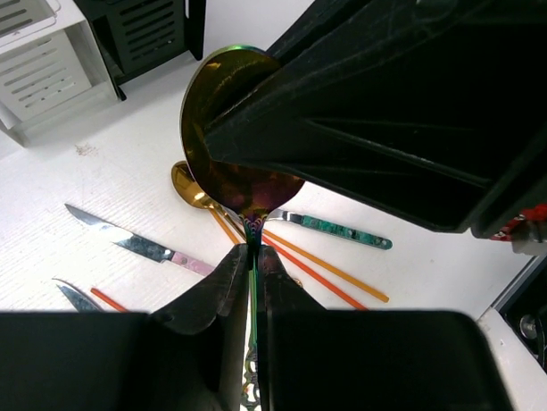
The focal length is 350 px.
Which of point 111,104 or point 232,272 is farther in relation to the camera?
point 111,104

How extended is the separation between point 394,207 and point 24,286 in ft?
1.20

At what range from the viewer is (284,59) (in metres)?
0.09

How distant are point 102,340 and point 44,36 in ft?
0.97

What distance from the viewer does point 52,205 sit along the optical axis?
1.139 feet

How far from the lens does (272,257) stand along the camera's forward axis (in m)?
0.13

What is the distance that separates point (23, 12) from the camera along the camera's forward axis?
31.9 cm

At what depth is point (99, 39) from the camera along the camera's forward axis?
0.30 metres

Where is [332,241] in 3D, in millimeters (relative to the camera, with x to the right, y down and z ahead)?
(68, 42, 406)

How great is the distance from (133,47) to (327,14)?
307 mm

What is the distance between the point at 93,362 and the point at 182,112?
0.08 m

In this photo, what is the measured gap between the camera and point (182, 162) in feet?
1.26

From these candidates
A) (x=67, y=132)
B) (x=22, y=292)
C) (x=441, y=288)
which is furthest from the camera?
(x=441, y=288)

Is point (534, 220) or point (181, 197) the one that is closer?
point (534, 220)

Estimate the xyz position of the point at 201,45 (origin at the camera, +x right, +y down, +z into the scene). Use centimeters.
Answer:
(-8.1, -17.8, 38.8)

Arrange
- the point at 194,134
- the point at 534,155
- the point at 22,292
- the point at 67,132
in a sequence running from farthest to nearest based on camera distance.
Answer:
the point at 67,132 → the point at 22,292 → the point at 194,134 → the point at 534,155

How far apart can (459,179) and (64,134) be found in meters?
0.39

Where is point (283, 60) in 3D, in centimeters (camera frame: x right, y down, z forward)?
(0.3, -3.9, 9.3)

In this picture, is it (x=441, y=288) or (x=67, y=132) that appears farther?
(x=441, y=288)

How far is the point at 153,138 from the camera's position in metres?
0.38

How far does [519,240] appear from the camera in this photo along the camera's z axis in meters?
0.09

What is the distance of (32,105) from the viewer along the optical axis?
1.052ft
